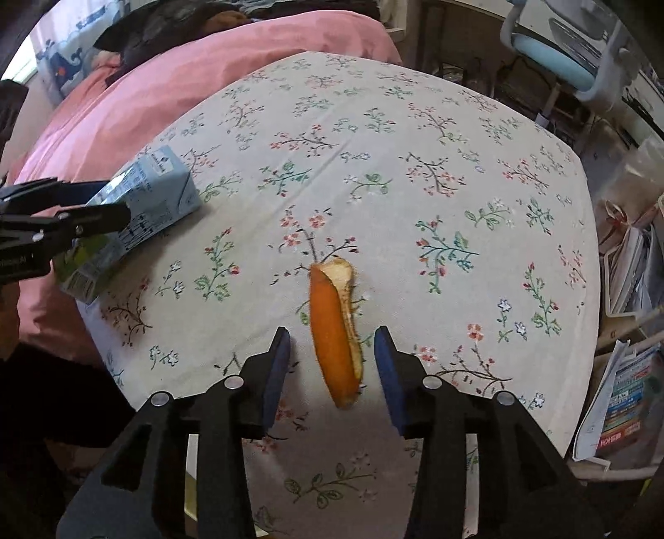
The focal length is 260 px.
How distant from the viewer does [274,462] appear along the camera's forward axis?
96mm

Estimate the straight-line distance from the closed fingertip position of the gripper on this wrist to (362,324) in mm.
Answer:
18

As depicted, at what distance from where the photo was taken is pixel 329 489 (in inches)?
3.47

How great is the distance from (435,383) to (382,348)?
32 millimetres

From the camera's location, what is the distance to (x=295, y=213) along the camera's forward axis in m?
0.165

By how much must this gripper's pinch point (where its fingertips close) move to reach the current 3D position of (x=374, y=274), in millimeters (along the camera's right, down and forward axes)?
(24, -34, 13)

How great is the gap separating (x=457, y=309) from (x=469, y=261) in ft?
0.113

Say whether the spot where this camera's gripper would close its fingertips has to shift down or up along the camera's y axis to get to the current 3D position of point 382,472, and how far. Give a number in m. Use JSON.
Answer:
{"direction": "down", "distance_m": 0.060}

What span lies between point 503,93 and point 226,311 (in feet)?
4.681

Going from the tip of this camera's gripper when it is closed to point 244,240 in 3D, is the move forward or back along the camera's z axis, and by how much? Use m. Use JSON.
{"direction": "forward", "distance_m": 0.028}

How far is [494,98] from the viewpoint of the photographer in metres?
0.842

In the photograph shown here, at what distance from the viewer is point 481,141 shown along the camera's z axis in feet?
0.663

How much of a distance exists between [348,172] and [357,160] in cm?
1.7

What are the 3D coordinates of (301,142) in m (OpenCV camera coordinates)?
(-0.025, -0.112, 0.204)

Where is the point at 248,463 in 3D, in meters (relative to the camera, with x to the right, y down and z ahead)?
(-0.040, 0.096, 0.095)

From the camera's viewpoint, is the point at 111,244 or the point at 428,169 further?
the point at 428,169

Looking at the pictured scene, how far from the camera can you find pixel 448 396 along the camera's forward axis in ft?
0.220

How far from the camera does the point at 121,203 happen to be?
11.4cm

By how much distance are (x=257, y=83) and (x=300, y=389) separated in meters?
0.368

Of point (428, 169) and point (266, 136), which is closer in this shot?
point (428, 169)

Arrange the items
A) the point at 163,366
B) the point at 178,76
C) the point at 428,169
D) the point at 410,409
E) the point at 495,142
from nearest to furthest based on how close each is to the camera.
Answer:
the point at 410,409, the point at 163,366, the point at 428,169, the point at 495,142, the point at 178,76

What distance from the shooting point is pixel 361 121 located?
216 mm

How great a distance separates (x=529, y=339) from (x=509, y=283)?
3.8cm

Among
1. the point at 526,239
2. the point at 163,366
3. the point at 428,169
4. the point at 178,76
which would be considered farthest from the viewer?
the point at 178,76

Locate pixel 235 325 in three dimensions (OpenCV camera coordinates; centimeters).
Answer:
(-5.2, 3.0, 13.2)

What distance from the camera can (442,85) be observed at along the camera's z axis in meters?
0.262

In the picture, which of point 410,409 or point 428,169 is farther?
point 428,169
